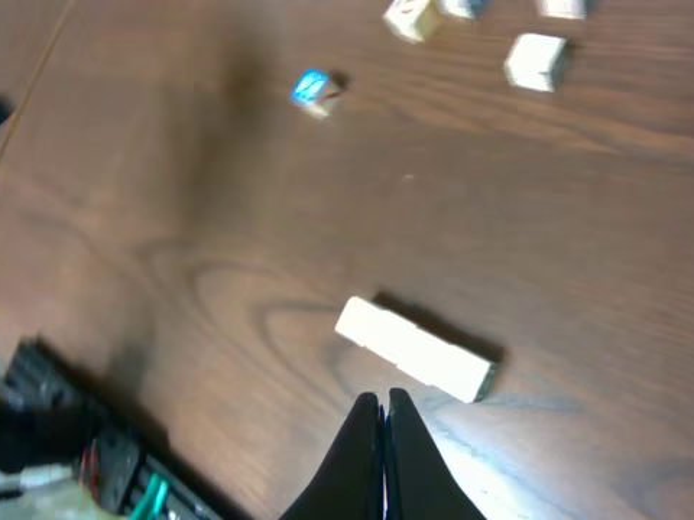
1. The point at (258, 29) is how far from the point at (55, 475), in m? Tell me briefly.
I get 0.529 m.
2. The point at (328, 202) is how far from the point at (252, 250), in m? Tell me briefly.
I get 0.098 m.
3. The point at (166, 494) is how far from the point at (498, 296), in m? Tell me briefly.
I get 0.347 m.
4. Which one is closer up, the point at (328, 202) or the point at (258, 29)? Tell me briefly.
The point at (328, 202).
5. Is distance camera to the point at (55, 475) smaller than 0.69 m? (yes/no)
Yes.
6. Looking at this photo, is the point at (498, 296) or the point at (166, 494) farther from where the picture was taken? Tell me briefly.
The point at (166, 494), it's more distant.
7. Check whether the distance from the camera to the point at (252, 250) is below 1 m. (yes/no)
Yes.
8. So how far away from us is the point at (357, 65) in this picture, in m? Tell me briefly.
Depth: 0.474 m.
